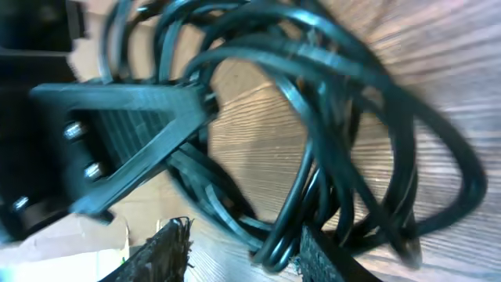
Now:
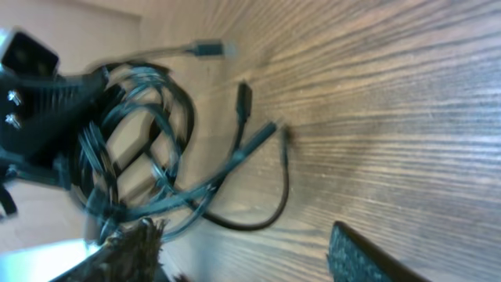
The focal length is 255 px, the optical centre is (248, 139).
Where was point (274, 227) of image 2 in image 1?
hidden
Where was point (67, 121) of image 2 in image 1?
moved
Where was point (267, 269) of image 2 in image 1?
out of view
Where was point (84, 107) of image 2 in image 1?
moved
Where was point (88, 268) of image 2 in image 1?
on the gripper
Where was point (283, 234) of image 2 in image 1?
hidden
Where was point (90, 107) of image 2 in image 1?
moved
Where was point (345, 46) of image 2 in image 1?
[402, 41]
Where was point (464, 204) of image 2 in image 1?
out of view
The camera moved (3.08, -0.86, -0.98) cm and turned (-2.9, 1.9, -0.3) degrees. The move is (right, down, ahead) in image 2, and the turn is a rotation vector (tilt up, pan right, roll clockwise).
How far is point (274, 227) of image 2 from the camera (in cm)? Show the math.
Same point in image 1: hidden, so can't triangulate
Estimated depth ≈ 26.6 cm
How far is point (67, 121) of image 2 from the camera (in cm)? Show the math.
Same point in image 1: it moved, so can't triangulate
Estimated depth ≈ 17.9 cm
